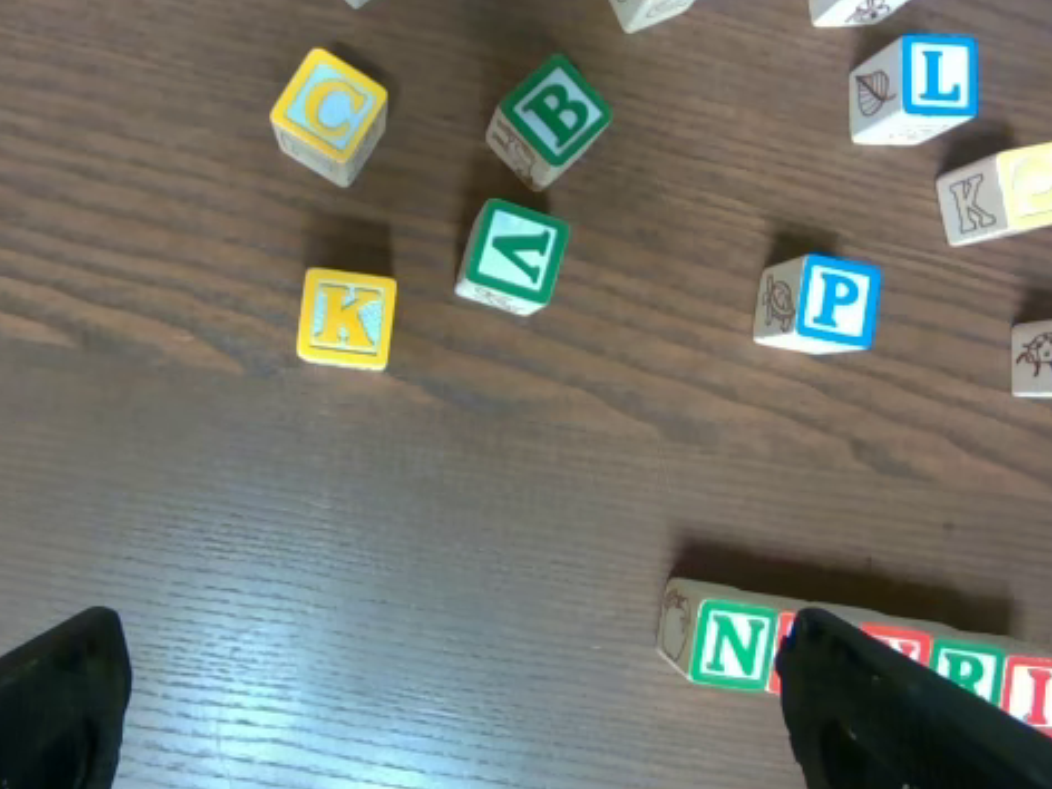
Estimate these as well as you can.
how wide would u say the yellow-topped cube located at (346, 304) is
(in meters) ~0.03 m
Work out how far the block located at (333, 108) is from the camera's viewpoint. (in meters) ~0.24 m
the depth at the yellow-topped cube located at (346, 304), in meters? ~0.24 m
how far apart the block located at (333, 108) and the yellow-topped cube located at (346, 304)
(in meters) ~0.07 m
